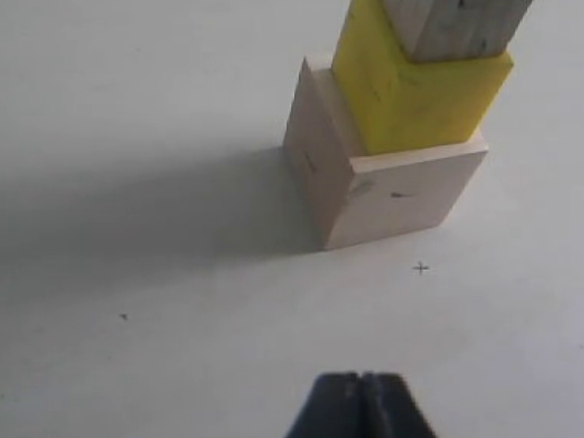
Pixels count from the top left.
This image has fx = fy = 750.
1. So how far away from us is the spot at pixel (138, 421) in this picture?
Around 14 inches
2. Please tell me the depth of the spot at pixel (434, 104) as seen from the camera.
Around 14 inches
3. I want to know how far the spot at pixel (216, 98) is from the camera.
Around 19 inches
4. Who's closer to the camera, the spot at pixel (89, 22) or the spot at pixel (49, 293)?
The spot at pixel (49, 293)
